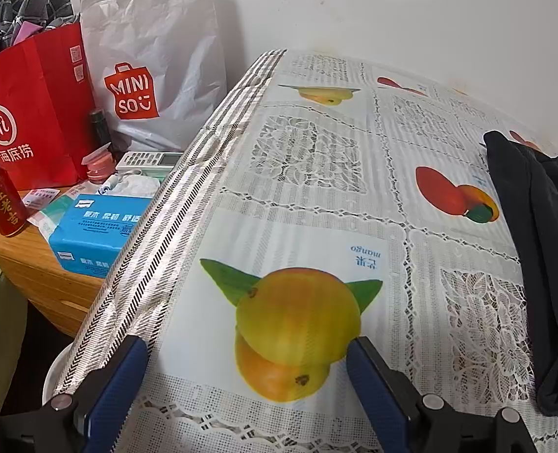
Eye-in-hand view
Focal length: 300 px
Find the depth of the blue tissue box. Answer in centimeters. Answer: 29.0 cm
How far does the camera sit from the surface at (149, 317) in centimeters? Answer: 12.3 cm
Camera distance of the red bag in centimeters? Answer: 31.1 cm
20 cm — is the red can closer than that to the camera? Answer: no
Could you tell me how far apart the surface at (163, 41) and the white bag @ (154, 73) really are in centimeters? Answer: 5.2 cm
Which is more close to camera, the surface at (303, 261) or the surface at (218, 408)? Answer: the surface at (218, 408)
